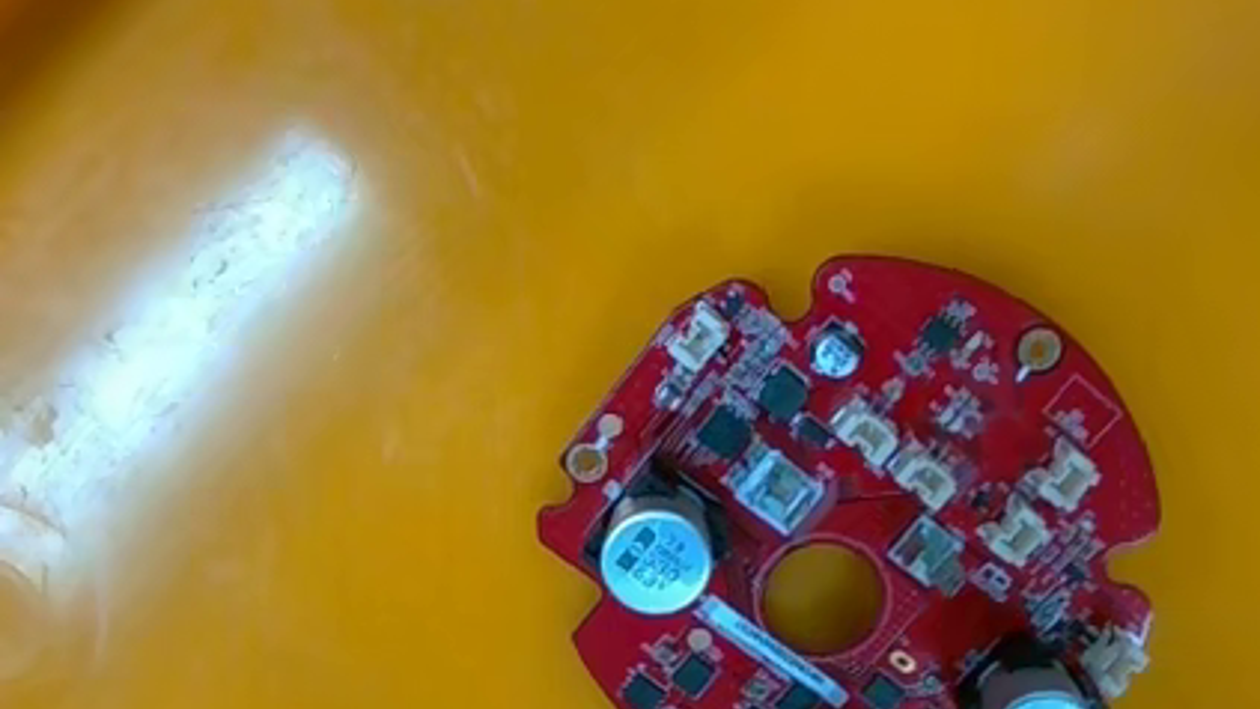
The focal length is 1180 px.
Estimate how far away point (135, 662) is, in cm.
18.3
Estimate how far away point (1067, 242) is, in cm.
18.4
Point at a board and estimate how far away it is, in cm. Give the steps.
Pixel: (853, 534)
Edges: (573, 640), (1144, 450)
Size in pixels = √((1144 − 573)² + (640 − 450)²) = 602 px
Physical size ≈ 9.2 cm
Depth = focal length × physical size / size in pixels = 1180 × 9.2 / 602 = 18.0 cm
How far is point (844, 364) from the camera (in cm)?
16.7
